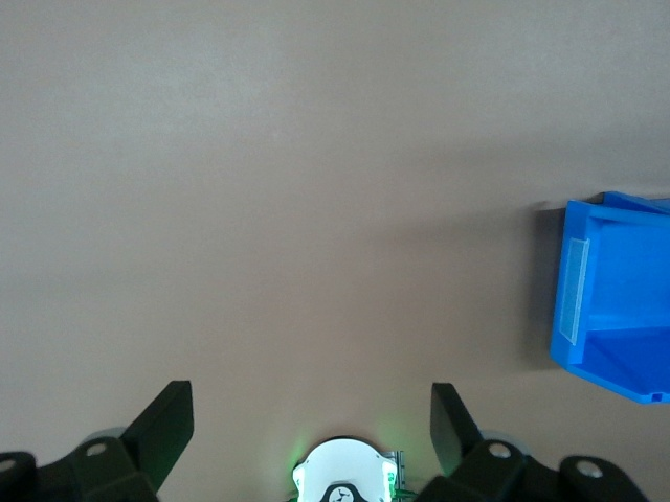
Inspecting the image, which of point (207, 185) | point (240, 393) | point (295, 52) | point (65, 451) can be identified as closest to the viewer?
point (295, 52)

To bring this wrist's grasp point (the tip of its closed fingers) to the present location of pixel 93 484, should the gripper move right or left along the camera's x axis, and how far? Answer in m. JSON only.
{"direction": "left", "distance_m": 0.044}

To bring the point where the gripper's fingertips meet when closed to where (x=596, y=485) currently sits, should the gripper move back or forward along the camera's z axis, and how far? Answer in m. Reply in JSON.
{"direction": "back", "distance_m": 0.074}

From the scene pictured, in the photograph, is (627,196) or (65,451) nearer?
(627,196)

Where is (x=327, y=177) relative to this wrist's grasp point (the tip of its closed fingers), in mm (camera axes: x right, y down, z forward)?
(-5, -170, 397)

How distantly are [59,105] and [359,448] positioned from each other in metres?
0.692

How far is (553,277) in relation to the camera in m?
0.599

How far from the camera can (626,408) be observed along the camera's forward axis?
26.35 inches

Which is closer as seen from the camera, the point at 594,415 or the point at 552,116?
the point at 552,116

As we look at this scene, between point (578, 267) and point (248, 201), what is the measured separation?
45.5 cm

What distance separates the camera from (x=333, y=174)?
56.0 centimetres

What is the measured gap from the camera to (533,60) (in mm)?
510

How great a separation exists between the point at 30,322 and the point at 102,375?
0.450ft

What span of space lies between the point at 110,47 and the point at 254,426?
606mm

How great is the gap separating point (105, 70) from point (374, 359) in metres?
0.558

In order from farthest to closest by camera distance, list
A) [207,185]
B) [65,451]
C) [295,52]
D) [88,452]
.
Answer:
[65,451], [207,185], [295,52], [88,452]

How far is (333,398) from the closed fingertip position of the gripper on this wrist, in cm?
54.1

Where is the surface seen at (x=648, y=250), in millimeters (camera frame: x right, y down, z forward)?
(451, -7, 585)

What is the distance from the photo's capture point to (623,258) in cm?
58.9

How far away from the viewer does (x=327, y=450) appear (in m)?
0.702

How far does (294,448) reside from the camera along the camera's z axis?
70.7 centimetres

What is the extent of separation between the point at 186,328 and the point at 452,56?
1.793ft

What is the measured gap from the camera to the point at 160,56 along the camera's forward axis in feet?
1.692

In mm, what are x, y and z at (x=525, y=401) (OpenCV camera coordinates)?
(311, 243, 670)

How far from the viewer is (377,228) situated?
0.582m

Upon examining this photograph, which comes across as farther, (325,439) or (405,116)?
(325,439)

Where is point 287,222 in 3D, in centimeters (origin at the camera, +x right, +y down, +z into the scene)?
(-7.3, -4.8, 58.1)
